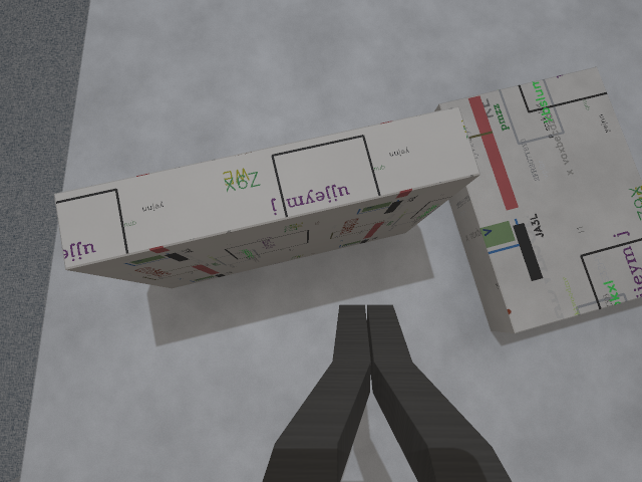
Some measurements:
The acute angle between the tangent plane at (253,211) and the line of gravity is 90°.
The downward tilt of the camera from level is 80°.
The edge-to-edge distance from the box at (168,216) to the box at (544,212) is 4.5 cm.
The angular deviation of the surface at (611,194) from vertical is 90°.
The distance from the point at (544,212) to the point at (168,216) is 28.0 cm.
